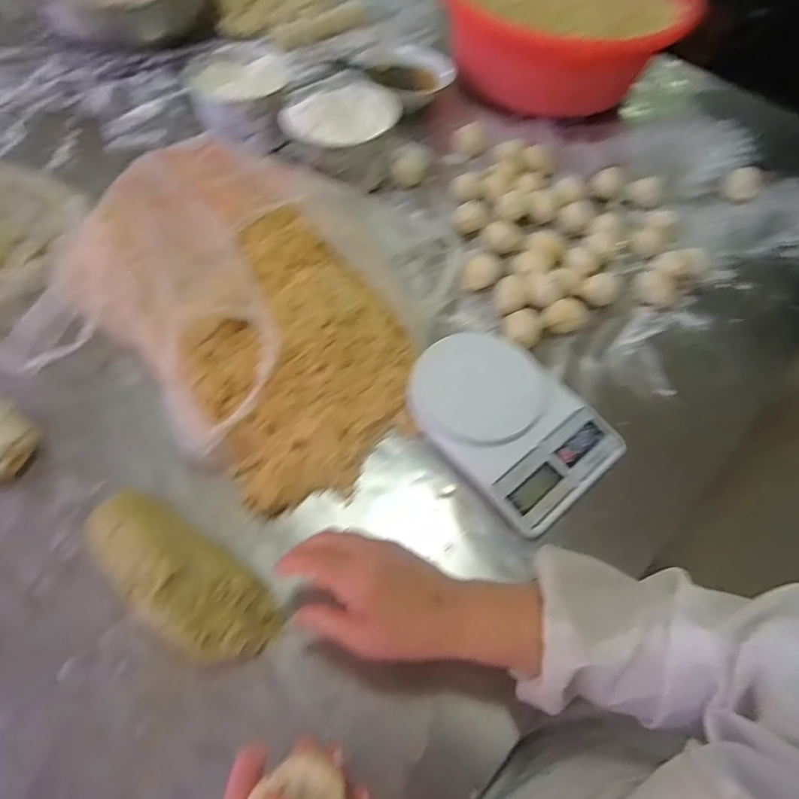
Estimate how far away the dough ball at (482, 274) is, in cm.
61.7
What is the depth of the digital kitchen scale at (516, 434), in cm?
49.2
